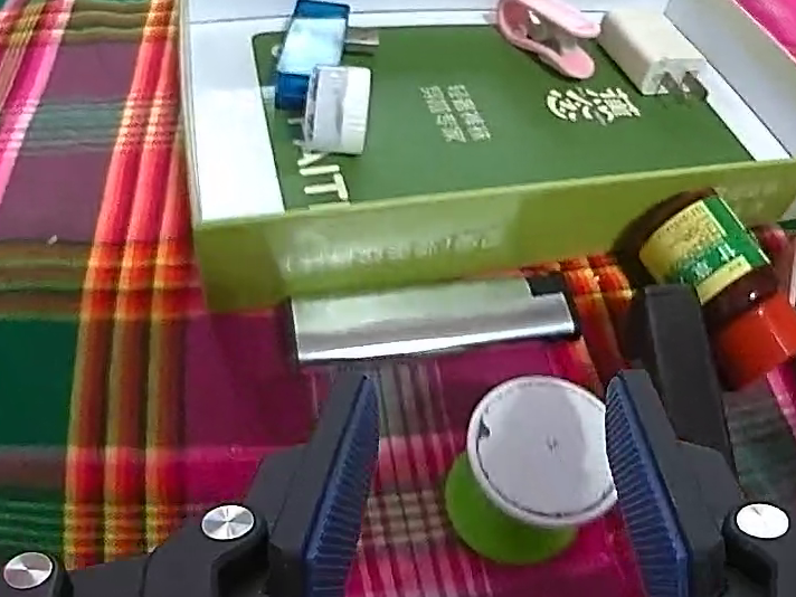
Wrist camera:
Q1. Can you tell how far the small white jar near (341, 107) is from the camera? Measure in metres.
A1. approx. 0.200 metres

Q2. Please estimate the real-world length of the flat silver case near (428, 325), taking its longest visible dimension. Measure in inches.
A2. approx. 2.9 inches

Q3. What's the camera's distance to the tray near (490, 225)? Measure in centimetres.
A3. approx. 18.1 centimetres

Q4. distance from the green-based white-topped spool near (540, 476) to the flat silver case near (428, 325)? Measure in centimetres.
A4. approx. 5.8 centimetres

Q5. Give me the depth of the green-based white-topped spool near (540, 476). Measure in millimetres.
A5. approx. 128 millimetres

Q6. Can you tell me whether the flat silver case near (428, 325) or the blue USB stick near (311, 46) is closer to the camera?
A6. the flat silver case

